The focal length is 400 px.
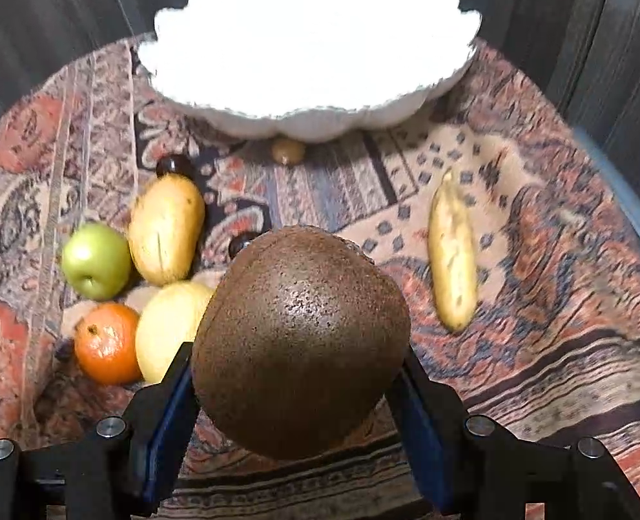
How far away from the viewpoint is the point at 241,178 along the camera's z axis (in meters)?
0.283

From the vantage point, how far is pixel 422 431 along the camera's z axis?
0.266 feet

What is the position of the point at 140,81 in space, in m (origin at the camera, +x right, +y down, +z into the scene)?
(-0.187, -0.188, 0.358)

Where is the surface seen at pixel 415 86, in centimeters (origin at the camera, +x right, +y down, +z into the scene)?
(5.8, -10.2, 21.7)

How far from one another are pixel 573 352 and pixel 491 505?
0.486 feet

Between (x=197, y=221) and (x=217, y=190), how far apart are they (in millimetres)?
43

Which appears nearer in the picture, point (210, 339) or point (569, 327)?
point (210, 339)

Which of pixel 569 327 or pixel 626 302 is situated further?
pixel 626 302

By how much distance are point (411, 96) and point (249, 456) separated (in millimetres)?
224

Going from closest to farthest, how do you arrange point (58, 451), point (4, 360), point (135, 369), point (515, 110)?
point (58, 451)
point (135, 369)
point (4, 360)
point (515, 110)

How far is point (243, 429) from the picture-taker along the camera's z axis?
87 millimetres

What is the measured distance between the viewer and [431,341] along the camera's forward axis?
21.3cm

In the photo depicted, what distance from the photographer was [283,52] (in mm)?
346

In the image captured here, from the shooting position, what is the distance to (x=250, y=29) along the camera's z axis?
355 mm

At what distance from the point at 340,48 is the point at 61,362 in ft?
1.156

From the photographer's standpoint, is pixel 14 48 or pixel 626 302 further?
pixel 14 48

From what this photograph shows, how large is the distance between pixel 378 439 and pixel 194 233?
0.163 m

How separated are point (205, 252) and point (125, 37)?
454 mm

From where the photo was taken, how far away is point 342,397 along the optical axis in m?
0.083

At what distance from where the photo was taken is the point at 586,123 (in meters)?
0.332

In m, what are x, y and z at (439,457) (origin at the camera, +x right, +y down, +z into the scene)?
(0.024, 0.039, 0.070)

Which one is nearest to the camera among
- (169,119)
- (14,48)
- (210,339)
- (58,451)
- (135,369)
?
(58,451)

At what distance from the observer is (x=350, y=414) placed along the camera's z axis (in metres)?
0.086
